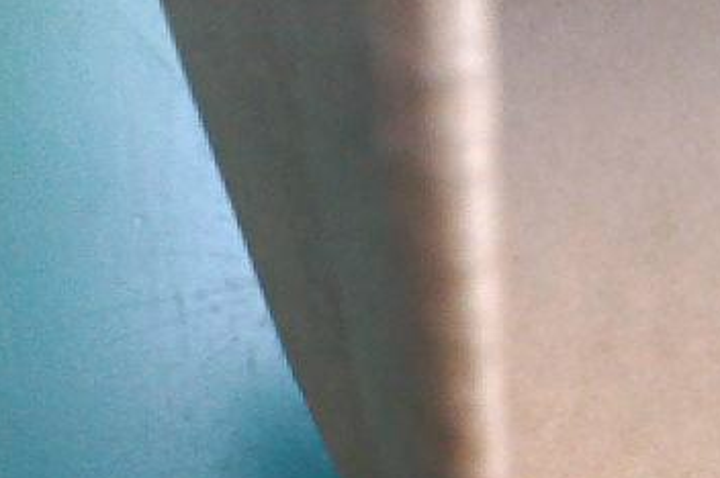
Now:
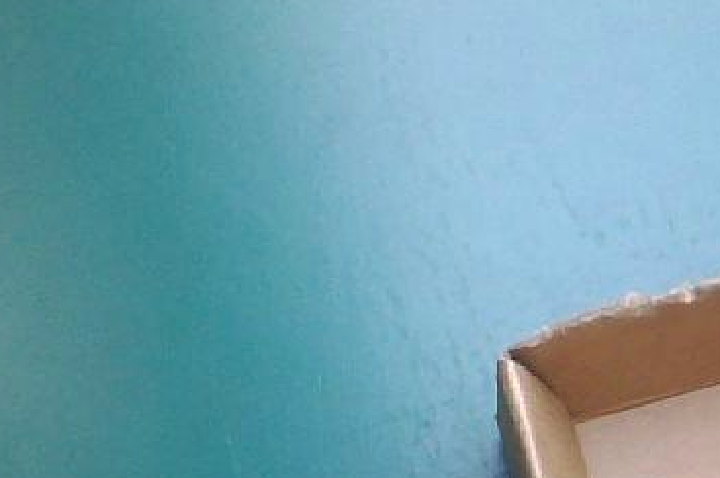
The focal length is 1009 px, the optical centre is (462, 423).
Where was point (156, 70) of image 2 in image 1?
out of view
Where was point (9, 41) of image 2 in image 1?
out of view
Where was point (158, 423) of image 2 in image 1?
out of view
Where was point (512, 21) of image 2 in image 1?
out of view
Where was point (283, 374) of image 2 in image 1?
[63, 213]
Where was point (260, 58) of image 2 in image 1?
out of view
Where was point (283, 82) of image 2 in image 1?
out of view
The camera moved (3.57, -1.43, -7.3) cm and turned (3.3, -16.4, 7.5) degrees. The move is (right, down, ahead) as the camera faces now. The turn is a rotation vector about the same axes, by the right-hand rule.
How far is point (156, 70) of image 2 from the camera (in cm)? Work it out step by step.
Match in image 1: out of view, so can't triangulate
Depth ~ 41.6 cm
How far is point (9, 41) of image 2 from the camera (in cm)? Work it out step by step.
Match in image 1: out of view, so can't triangulate
Depth ~ 42.2 cm
